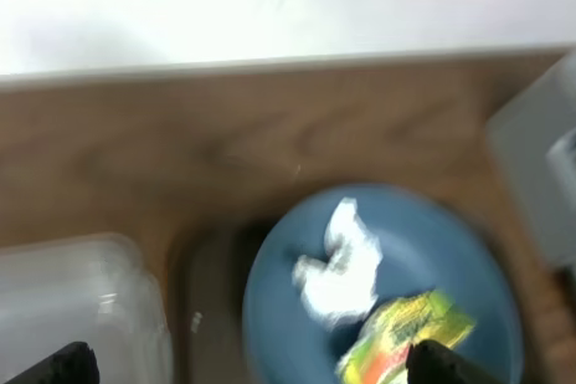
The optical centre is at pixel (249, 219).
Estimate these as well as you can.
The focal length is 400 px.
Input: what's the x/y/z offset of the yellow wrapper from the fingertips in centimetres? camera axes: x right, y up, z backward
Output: (13.5, -4.6, -22.9)
